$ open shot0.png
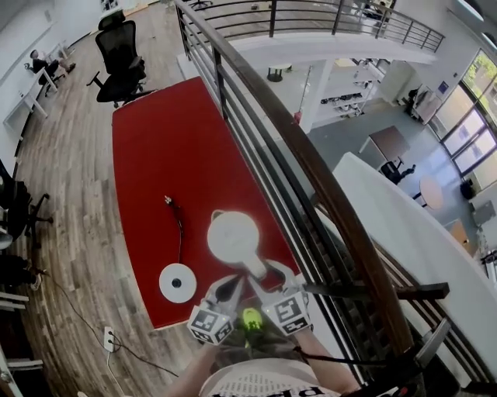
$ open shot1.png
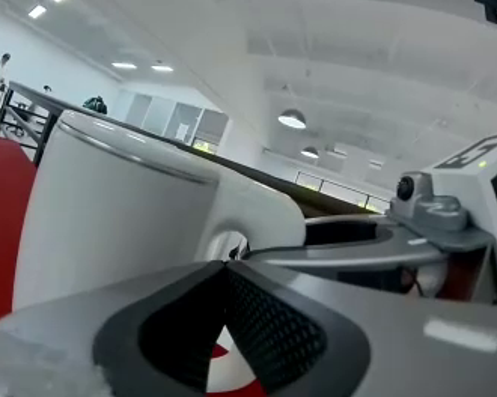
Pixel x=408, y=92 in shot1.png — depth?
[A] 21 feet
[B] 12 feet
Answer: [B]
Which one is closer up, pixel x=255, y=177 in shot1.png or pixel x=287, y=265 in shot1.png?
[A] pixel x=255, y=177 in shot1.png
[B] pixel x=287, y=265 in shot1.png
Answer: [B]
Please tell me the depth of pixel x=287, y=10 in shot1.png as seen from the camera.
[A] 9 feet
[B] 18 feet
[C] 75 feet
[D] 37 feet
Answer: [A]
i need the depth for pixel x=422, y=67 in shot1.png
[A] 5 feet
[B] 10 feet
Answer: [B]
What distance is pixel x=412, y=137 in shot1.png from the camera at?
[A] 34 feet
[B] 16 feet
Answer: [B]
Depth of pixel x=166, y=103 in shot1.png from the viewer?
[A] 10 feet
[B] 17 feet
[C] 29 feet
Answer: [B]
